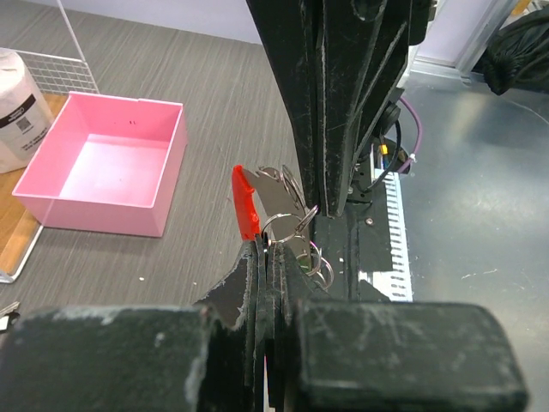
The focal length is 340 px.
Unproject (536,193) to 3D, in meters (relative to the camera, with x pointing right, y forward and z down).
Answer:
(0.422, 0.538, -0.023)

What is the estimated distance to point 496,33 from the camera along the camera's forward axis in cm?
64.3

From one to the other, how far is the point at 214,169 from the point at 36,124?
0.228 m

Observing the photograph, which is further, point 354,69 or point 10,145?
point 10,145

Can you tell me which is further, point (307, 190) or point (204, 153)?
point (204, 153)

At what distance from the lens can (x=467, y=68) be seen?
0.702m

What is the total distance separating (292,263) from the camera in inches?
4.51

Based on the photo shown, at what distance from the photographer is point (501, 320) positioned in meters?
0.414

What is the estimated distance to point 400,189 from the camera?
511mm

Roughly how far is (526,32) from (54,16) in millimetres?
887

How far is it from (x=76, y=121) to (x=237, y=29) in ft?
1.249

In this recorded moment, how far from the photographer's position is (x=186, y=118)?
0.541 meters

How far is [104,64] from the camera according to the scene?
59.1cm

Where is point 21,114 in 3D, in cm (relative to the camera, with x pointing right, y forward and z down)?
(-30.1, 39.5, -11.0)

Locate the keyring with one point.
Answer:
(276, 225)

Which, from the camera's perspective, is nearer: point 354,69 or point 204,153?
point 354,69

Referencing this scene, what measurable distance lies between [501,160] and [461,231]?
0.611ft

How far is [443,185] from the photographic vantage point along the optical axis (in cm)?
52.5
